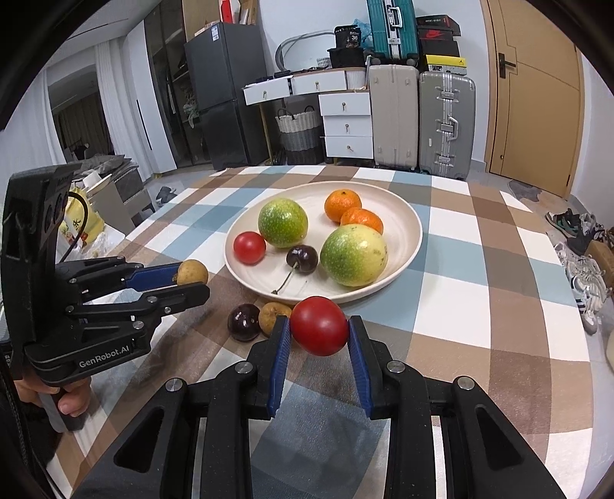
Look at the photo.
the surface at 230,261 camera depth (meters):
0.205
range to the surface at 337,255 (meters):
0.168
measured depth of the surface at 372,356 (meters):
0.086
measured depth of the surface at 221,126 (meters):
1.684
